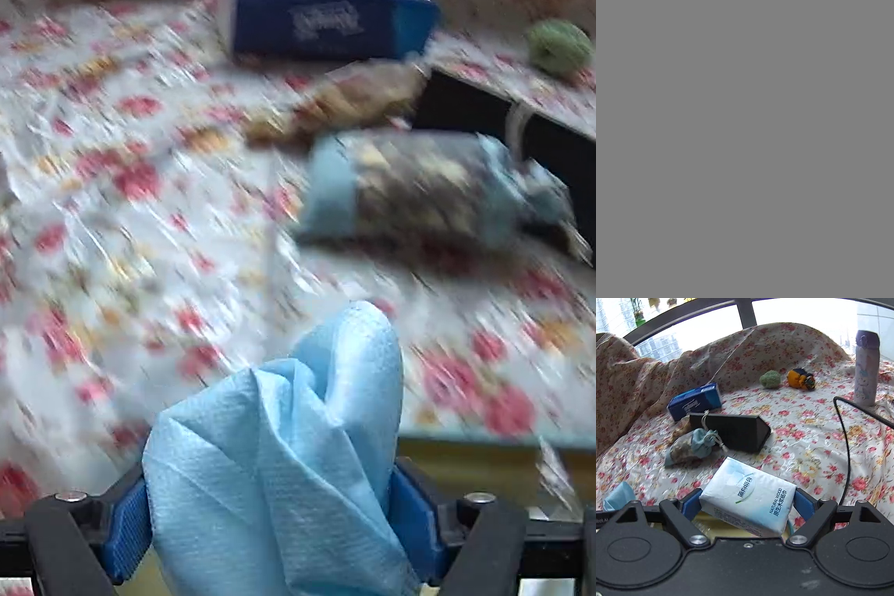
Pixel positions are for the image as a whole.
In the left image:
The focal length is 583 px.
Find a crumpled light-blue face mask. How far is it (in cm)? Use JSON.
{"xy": [283, 449], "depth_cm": 11.1}
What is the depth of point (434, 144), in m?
0.276
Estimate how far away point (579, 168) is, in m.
0.273
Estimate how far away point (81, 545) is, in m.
0.081
